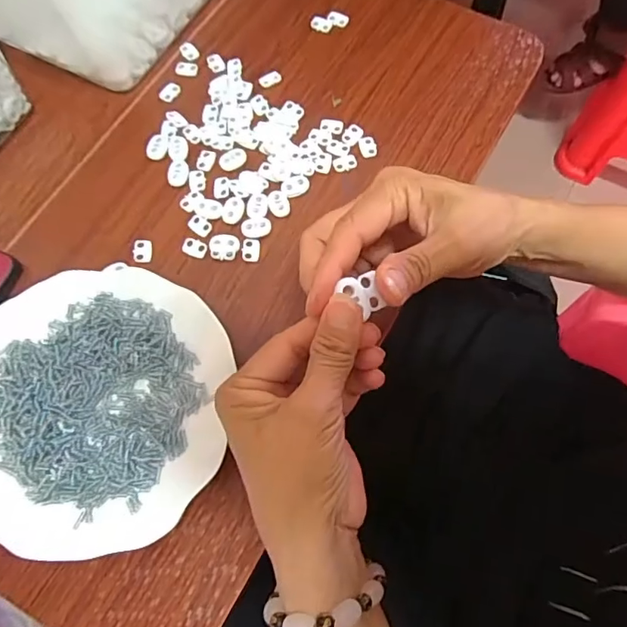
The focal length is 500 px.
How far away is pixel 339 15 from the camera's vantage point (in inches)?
18.63

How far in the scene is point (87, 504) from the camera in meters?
0.314

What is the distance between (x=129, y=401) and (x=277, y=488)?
0.173 meters

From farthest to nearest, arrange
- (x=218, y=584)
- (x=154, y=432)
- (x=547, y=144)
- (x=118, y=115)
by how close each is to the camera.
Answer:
(x=547, y=144) > (x=118, y=115) > (x=154, y=432) > (x=218, y=584)

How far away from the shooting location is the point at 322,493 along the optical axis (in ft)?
0.684

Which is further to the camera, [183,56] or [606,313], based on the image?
[183,56]

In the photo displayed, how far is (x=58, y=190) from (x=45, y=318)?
4.77 inches

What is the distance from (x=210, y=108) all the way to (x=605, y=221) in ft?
1.063

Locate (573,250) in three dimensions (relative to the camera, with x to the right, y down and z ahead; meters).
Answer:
(0.166, -0.039, 0.308)

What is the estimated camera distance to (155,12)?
46.4 centimetres

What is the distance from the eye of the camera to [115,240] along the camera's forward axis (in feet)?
1.339

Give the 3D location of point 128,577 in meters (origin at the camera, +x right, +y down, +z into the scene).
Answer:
(-0.114, 0.165, 0.307)

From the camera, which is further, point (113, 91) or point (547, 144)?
point (547, 144)

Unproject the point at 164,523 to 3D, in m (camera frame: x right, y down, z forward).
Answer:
(-0.088, 0.127, 0.298)

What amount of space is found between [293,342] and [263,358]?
0.053 feet

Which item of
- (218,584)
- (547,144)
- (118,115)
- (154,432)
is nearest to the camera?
(218,584)

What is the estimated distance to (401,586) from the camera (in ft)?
1.280

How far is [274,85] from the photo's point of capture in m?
0.453

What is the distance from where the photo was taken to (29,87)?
0.479 metres

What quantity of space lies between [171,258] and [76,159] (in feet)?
0.425

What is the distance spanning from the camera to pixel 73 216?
1.385ft

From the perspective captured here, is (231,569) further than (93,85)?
No

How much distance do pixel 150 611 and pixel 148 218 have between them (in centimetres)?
28.1
